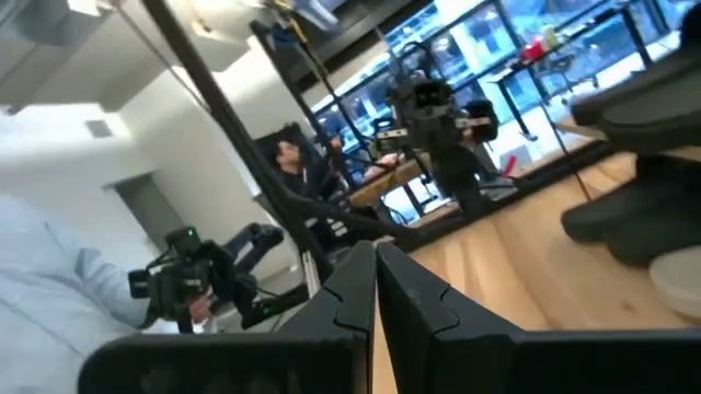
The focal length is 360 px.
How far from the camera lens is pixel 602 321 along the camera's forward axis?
344 mm

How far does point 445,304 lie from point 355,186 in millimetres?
1990

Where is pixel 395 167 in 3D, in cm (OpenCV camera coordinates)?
(24.4, -15.1, 187.6)

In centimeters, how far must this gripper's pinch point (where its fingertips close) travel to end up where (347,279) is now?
3.3

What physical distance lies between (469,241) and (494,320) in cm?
64.4

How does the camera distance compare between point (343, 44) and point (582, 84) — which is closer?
point (582, 84)

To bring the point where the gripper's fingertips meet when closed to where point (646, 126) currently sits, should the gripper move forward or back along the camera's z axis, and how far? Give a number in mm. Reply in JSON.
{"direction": "forward", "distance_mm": 137}

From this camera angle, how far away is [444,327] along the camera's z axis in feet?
0.198

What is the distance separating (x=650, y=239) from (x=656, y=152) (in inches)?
6.83

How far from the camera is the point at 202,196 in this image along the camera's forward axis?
160.92 inches

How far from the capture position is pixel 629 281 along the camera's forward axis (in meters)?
0.369

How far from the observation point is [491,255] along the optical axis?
1.892 ft

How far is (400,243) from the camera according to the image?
78.3cm

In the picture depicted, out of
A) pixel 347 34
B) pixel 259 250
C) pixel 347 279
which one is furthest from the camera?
pixel 347 34

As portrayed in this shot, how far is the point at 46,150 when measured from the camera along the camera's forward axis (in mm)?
3260

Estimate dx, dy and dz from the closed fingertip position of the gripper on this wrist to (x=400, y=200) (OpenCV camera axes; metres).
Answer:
(0.260, 0.002, 1.794)

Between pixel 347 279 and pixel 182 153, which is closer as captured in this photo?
pixel 347 279

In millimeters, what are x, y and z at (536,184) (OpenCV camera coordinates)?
(368, -25, 700)

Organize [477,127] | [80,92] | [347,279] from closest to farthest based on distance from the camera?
[347,279], [477,127], [80,92]

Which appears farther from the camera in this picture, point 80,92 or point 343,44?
point 343,44

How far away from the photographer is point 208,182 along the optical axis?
4048mm

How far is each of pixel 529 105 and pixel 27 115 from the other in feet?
16.831

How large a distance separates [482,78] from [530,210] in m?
4.099

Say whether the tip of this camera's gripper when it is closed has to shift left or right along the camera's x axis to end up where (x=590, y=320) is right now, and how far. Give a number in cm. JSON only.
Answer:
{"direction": "right", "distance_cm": 23.1}

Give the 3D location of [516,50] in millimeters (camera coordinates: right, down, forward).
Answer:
(1939, -1694, 4117)

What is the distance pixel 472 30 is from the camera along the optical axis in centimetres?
420.7

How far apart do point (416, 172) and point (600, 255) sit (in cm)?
138.6
